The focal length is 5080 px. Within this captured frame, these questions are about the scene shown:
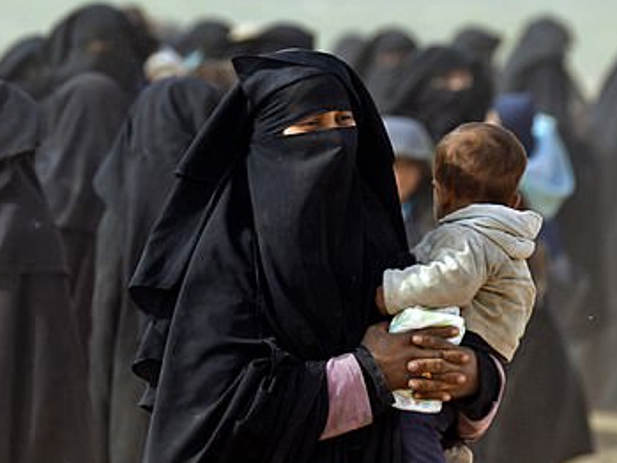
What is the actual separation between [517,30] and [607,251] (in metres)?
42.7

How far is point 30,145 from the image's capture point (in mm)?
11838

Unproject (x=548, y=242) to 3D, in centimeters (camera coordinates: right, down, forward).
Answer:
(87, 4, 1848)

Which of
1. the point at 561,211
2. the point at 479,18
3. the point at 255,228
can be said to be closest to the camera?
the point at 255,228

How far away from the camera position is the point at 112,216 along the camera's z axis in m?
13.1

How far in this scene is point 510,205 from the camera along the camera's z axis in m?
8.65

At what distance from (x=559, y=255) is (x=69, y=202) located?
191 inches

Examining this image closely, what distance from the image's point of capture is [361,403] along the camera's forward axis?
26.6ft

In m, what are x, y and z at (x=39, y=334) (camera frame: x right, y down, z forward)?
(-0.62, 0.24, 11.66)

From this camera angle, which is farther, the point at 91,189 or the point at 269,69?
the point at 91,189

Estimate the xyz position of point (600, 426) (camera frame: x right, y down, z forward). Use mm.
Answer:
(1511, 1012, 26321)

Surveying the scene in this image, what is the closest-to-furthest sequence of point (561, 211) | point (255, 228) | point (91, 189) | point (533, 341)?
point (255, 228) < point (91, 189) < point (533, 341) < point (561, 211)

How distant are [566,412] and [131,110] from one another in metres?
4.93

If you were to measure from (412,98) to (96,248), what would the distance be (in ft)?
13.4

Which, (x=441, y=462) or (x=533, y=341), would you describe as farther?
(x=533, y=341)

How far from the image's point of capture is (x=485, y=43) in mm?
26380

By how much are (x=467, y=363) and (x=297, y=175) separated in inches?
17.2

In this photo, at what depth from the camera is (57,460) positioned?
463 inches

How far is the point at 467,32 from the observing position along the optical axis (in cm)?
2646

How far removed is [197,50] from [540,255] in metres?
4.87

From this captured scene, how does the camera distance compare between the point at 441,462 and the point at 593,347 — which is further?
the point at 593,347

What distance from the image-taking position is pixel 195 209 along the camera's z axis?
27.4 feet

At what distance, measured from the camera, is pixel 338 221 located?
8.18 meters
